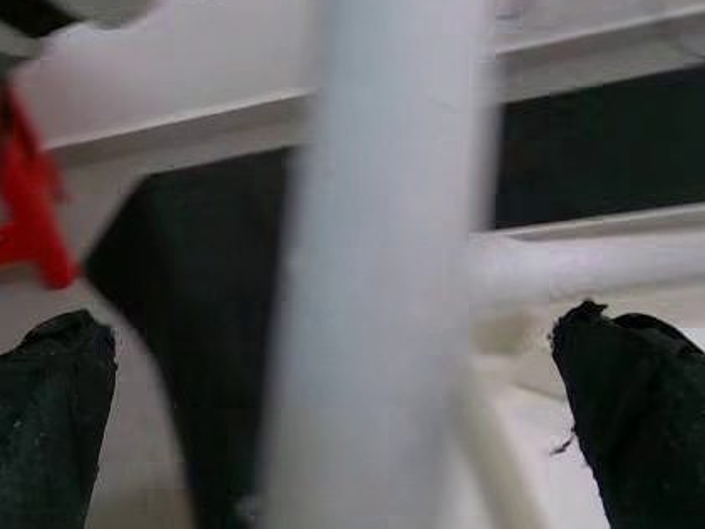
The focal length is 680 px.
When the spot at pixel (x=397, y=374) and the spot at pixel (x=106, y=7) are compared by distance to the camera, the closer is the spot at pixel (x=397, y=374).
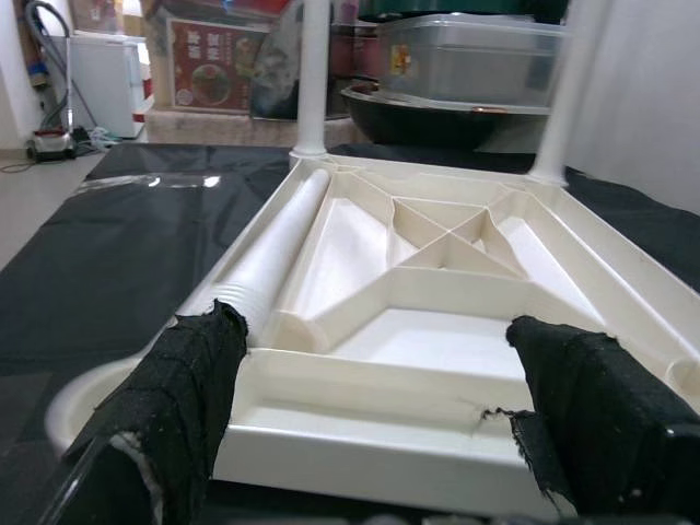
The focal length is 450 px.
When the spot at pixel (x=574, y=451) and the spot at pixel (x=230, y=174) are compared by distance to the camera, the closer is the spot at pixel (x=574, y=451).
